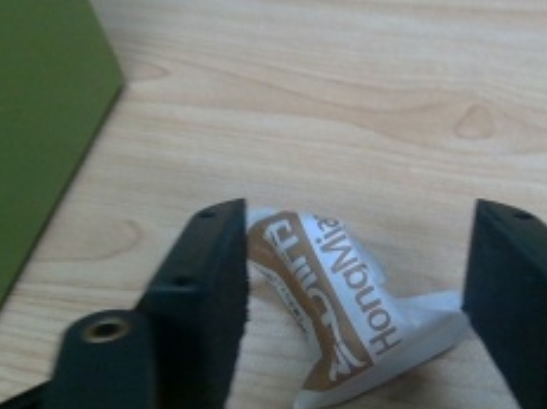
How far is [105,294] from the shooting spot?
0.139 m

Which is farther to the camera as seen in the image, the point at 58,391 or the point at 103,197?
the point at 103,197

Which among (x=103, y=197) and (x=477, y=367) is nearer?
(x=477, y=367)

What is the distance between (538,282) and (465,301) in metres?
0.042

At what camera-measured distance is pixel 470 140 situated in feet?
0.507

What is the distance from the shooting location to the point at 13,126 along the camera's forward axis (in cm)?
13.3

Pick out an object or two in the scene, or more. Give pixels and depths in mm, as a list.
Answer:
- packet (344, 310): 107 mm

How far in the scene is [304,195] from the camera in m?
0.150

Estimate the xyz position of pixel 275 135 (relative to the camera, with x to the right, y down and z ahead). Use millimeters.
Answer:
(1, -21, 163)

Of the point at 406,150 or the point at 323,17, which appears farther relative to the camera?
the point at 323,17

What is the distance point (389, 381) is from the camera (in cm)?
11.8

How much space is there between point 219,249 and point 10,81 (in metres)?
0.082

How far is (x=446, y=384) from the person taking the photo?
11.7cm

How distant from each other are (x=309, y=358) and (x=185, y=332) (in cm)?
6.0

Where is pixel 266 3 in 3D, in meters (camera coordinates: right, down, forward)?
(-0.002, -0.077, 0.201)

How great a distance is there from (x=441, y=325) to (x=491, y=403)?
23mm

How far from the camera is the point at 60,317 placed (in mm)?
136

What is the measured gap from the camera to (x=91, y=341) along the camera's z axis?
2.56 inches
